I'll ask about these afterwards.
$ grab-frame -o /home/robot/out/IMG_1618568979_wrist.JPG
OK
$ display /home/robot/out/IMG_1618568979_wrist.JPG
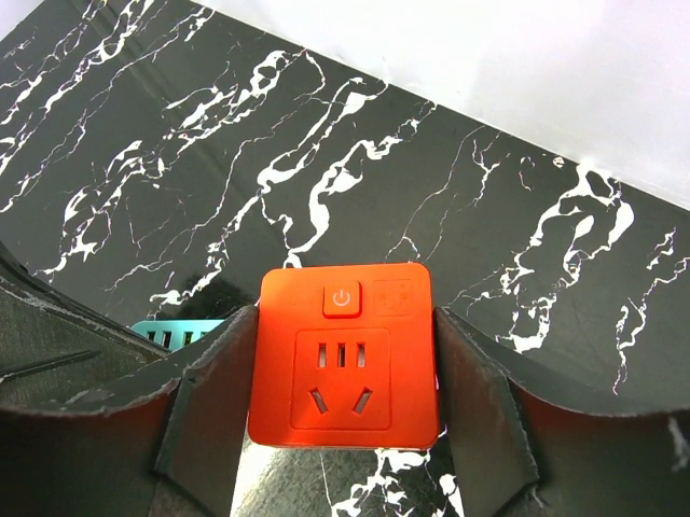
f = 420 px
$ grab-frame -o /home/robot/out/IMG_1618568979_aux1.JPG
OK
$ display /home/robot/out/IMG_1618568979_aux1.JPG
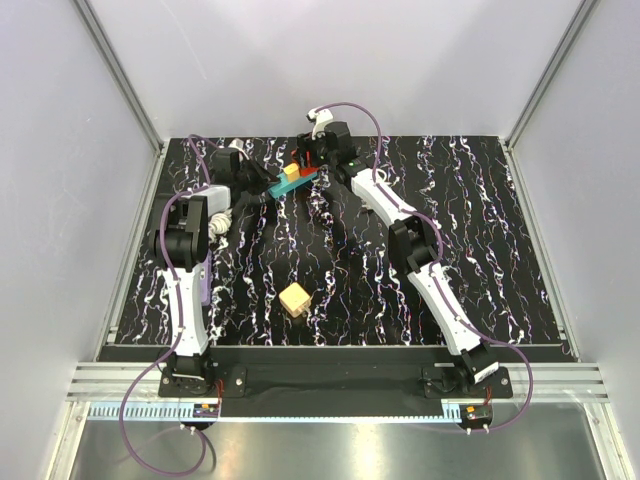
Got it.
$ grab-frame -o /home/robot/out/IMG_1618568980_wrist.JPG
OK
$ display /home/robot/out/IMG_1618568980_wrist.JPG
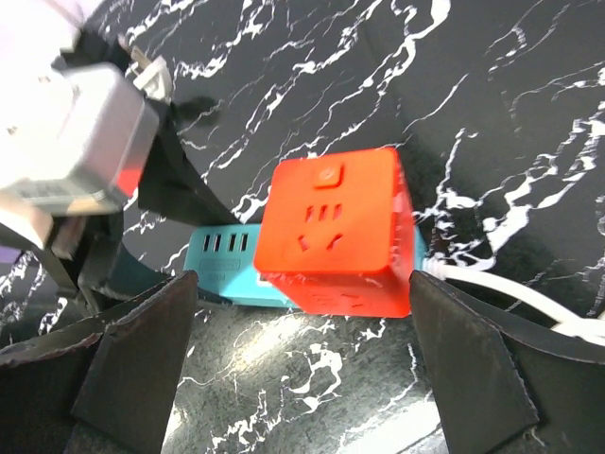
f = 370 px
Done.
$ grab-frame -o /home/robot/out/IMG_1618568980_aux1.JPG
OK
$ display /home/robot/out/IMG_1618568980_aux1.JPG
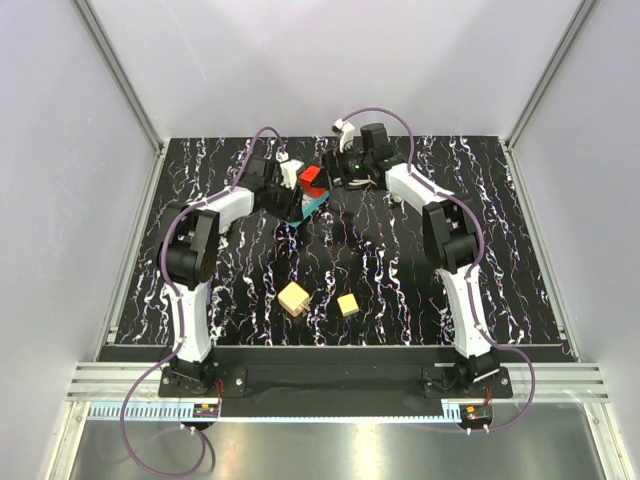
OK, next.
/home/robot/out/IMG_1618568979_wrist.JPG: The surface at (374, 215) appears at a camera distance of 25.4 centimeters.
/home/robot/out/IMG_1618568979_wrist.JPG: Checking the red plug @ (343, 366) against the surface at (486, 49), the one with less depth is the red plug @ (343, 366).
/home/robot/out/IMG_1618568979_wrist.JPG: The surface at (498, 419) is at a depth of 8.3 centimeters.
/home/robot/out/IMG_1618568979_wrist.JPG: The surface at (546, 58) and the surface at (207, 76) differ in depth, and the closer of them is the surface at (546, 58).
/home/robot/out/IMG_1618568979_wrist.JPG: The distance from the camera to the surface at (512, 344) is 21.3 centimeters.
